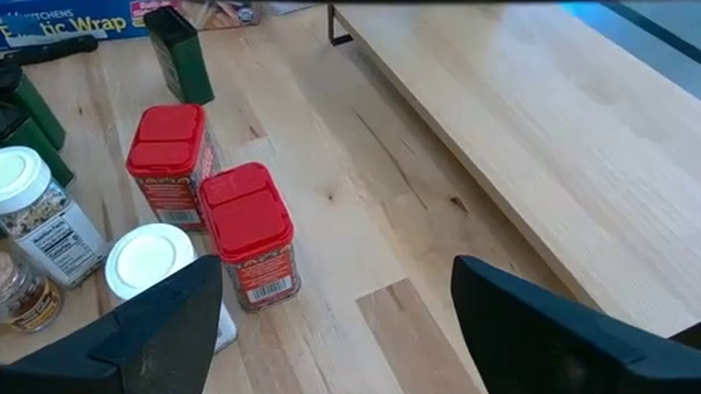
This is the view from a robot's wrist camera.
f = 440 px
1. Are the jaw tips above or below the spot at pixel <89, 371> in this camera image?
Above
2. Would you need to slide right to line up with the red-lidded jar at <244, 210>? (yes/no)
No
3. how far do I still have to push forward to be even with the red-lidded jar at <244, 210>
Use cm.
15.0 centimeters
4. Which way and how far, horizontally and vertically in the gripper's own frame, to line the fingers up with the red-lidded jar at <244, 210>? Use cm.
Left: 4.3 centimeters, down: 4.4 centimeters
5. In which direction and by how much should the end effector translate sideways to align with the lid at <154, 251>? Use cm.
Left: 8.3 centimeters
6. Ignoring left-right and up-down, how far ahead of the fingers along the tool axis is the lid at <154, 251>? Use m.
0.103 meters
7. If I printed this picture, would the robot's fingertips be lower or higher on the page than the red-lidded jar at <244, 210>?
Lower
